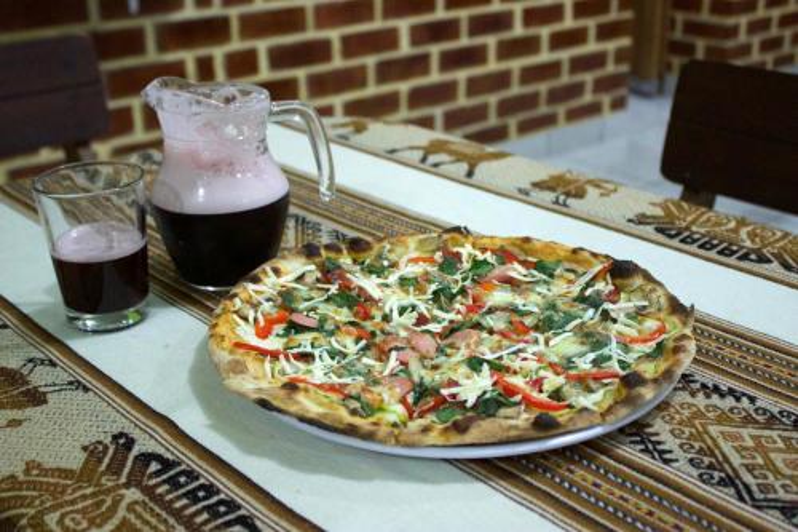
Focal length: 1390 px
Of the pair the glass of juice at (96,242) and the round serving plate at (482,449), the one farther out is the glass of juice.
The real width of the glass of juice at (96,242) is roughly 65 millimetres.
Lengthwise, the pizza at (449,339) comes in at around 302 millimetres.
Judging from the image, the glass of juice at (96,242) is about 113 millimetres long.
